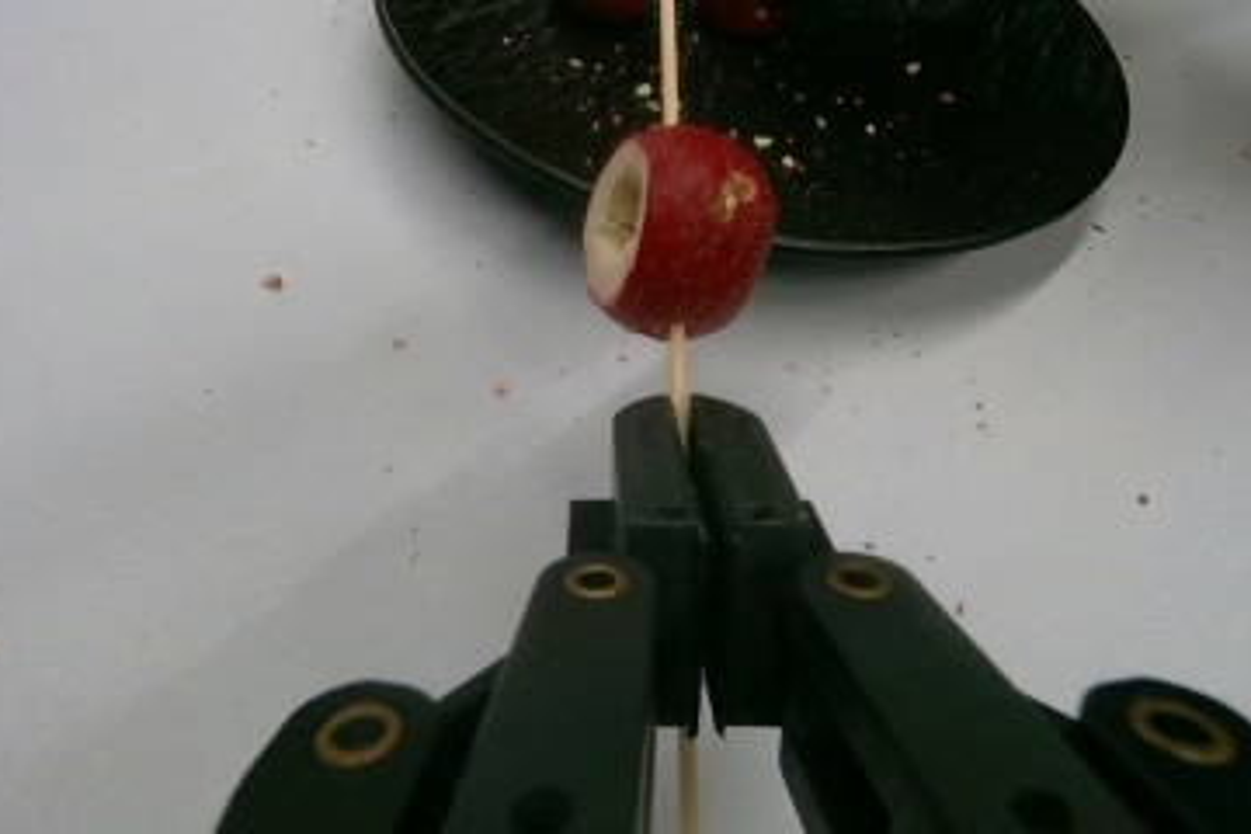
- How wide should I open the fingers to get around the skewered fruit seen at (682, 227)? (in centimetres)
- 2.3 cm.
- In this picture, how far from the camera is the skewered fruit seen at (682, 227)? (in centimetres)
- 8.6 cm.
- Estimate how far from the lens the plate seen at (939, 140) is. (in centimetres)
- 20.0 cm.
